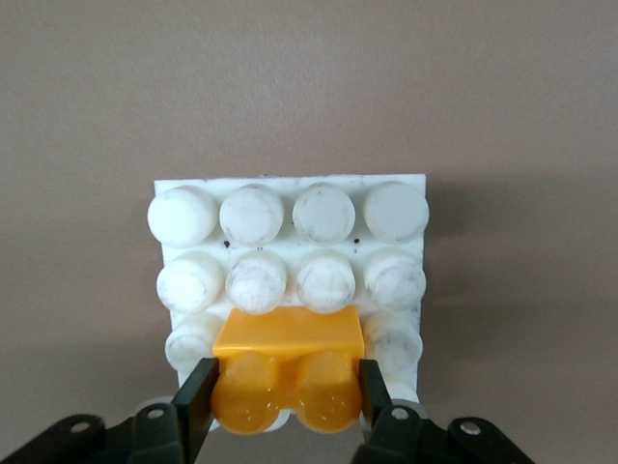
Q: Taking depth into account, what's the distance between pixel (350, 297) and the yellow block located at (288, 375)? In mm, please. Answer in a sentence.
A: The estimated distance from the yellow block located at (288, 375) to pixel (350, 297) is 43 mm.
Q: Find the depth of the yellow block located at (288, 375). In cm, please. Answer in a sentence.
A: Relative to the camera, the yellow block located at (288, 375) sits at a depth of 14.8 cm.
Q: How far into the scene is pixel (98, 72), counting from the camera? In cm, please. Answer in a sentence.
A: The depth of pixel (98, 72) is 16.9 cm.
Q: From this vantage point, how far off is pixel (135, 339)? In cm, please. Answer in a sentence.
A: In camera coordinates, pixel (135, 339) has a depth of 20.4 cm.
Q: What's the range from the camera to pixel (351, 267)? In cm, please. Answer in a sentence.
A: From the lens, pixel (351, 267) is about 17.7 cm away.
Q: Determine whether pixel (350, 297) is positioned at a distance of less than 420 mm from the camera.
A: yes
